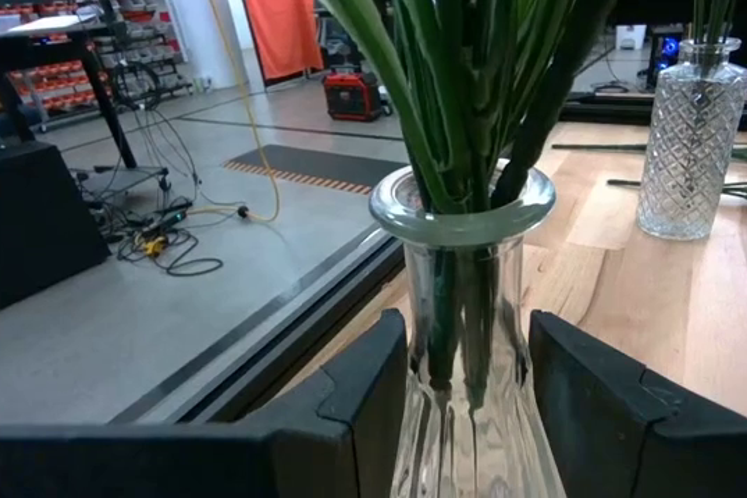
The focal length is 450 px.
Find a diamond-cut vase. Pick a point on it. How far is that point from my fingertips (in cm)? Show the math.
Where the fingertips would meet: pixel (470, 330), depth: about 11.0 cm
Diamond-cut vase: pixel (704, 85), depth: about 28.5 cm
Ahead = object depth - fingertip depth = 28.5 - 11.0 = 17.5 cm
Right of the fingertips: about 16.7 cm
Down from the fingertips: about -12.5 cm
Distance = sqrt(ahead^2 + right^2 + down^2) = sqrt(17.5^2 + 16.7^2 + (-12.5)^2) = 27.2 cm
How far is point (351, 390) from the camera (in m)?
0.07
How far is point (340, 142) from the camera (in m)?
3.48
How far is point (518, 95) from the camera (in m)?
0.08
